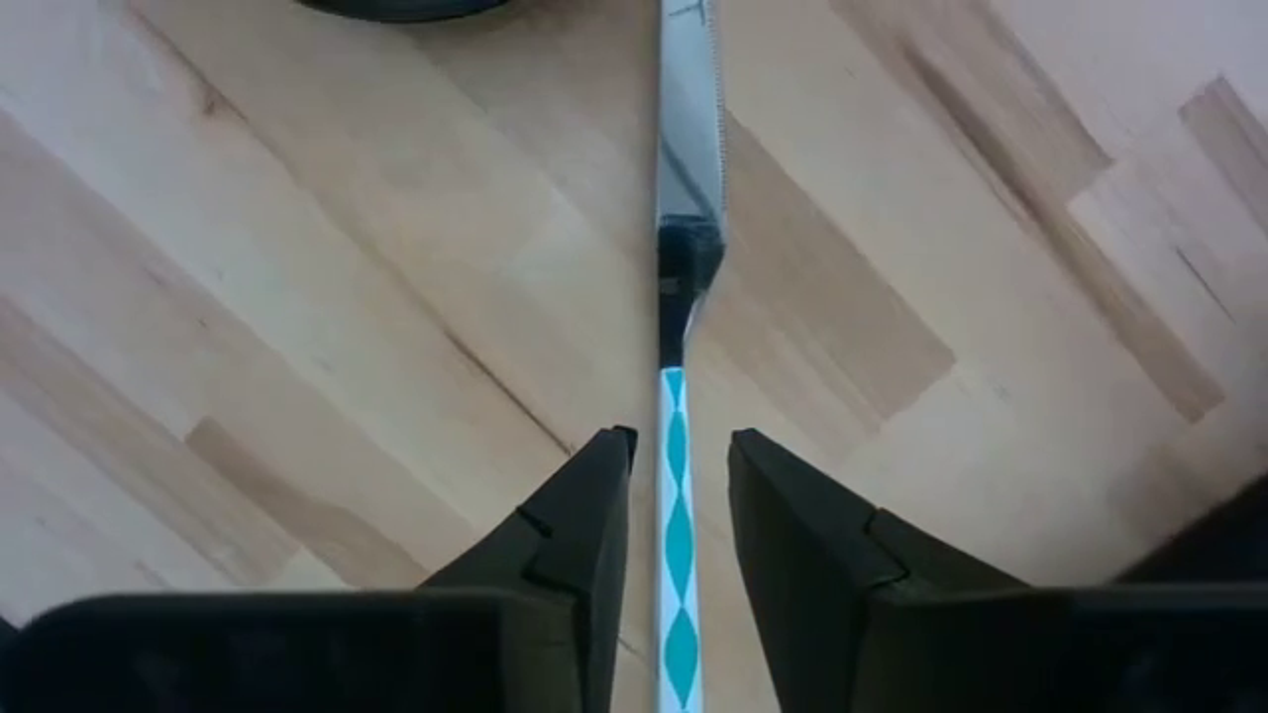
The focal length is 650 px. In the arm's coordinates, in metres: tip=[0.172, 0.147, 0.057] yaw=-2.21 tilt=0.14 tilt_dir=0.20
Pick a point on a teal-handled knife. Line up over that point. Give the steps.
Teal-handled knife: pixel (688, 157)
Spot straight below the gripper: (694, 355)
Gap right in the image ≈ -0.003 m
Gap up in the image ≈ 0.051 m
Image right, in the arm's axes = (cos(yaw), sin(yaw)) = (cos(-2.21), sin(-2.21)) = (-0.597, -0.803)
Image up, in the arm's axes = (-sin(yaw), cos(yaw)) = (0.803, -0.597)
Move = gap right · image right + gap up · image up = -0.003 · (-0.597, -0.803) + 0.051 · (0.803, -0.597) = (0.043, -0.028) m
New position = tip + move = (0.172, 0.147) + (0.043, -0.028) = (0.215, 0.119) m
Distance to move = √(0.043² + (-0.028)²) = 0.051 m
Lined up before moving (within 0.02 m)? 0.051 ≥ 0.02, so no
